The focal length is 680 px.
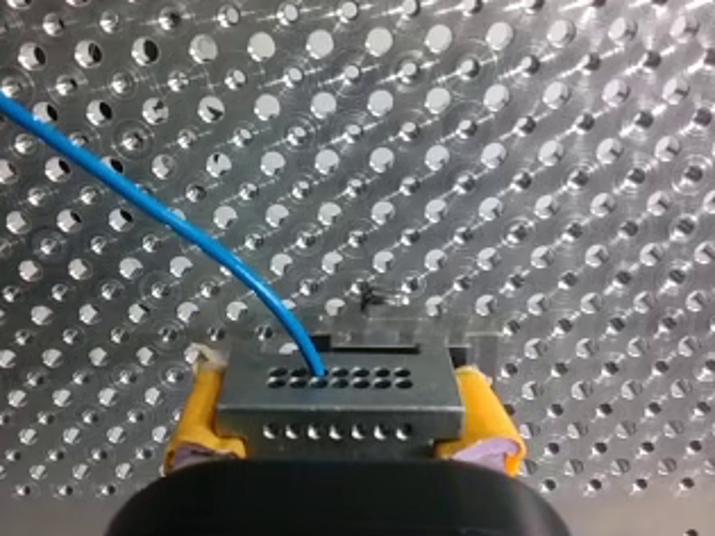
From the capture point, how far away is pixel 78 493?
1.023 ft

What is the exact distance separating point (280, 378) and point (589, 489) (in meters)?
0.234

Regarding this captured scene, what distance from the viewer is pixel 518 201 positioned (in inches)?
10.03

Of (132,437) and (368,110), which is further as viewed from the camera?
(132,437)

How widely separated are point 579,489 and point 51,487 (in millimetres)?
241

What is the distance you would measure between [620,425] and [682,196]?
0.334ft

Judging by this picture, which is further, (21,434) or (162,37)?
(21,434)

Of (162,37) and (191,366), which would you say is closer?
(162,37)

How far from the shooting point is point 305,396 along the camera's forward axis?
115 mm

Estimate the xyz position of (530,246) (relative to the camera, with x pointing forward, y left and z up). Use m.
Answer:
(0.262, -0.065, 0.008)

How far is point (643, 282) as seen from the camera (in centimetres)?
26.7

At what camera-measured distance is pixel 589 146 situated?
24.6 cm

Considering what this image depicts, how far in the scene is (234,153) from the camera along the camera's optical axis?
24.8 cm

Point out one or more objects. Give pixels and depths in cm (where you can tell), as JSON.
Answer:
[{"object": "grey connector", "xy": [341, 391], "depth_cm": 11.6}, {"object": "blue cable", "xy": [110, 180]}]

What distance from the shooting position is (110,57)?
23.6 cm

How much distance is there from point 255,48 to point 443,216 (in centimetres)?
9.0

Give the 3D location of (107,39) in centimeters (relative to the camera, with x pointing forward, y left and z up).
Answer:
(23.3, 8.5, 7.8)

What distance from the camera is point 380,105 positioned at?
24.2 centimetres
